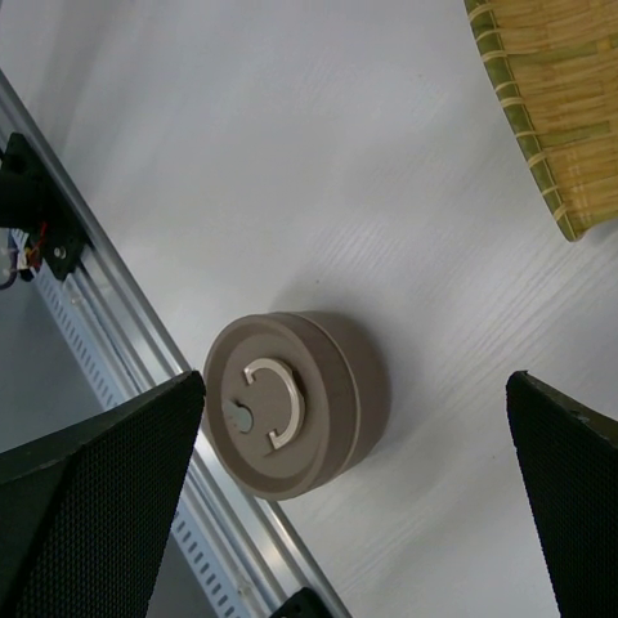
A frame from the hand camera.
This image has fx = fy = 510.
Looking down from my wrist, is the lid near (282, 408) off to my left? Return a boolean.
True
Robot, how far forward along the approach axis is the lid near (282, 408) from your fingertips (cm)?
7.0 cm
